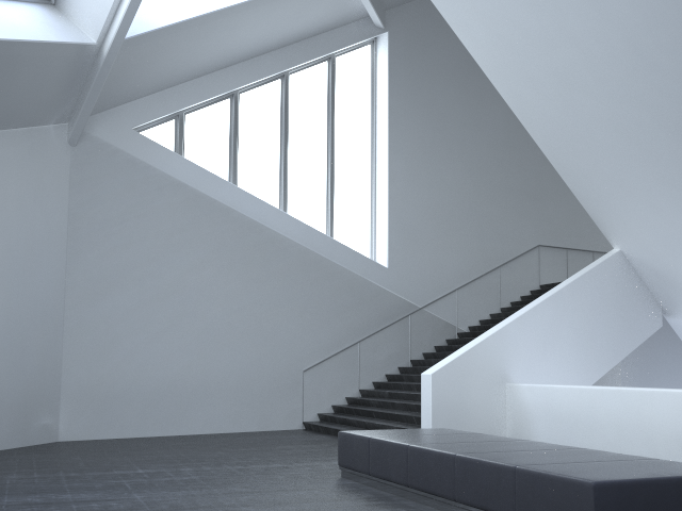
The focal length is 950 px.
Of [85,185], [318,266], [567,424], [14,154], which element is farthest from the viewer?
[318,266]

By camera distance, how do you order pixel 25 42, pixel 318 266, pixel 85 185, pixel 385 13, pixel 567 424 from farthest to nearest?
1. pixel 385 13
2. pixel 318 266
3. pixel 85 185
4. pixel 25 42
5. pixel 567 424

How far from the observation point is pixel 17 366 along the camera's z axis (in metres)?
16.7

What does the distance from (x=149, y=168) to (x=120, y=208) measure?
1029mm

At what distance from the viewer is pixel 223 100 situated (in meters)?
21.1

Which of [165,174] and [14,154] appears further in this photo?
[165,174]

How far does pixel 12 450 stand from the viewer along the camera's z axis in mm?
16070

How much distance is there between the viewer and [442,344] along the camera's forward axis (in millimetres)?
23338

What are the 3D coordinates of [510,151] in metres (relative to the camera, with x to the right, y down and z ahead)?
(4.60, -2.82, 25.31)

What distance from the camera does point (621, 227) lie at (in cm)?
1752

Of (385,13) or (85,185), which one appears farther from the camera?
(385,13)

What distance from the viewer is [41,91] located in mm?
16575

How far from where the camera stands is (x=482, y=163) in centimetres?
2465

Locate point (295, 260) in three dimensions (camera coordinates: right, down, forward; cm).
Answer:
(-99, 11, 2116)

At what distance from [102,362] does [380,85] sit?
9636mm

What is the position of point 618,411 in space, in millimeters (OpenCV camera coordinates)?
(3782, 2131, 12627)

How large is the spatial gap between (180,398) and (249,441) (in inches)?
92.8

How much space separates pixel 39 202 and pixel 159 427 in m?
4.96

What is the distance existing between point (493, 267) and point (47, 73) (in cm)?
1260

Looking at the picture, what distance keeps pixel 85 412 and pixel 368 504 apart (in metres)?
10.1

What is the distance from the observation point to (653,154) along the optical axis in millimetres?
14014

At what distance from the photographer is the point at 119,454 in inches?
603

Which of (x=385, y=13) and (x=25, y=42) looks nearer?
(x=25, y=42)
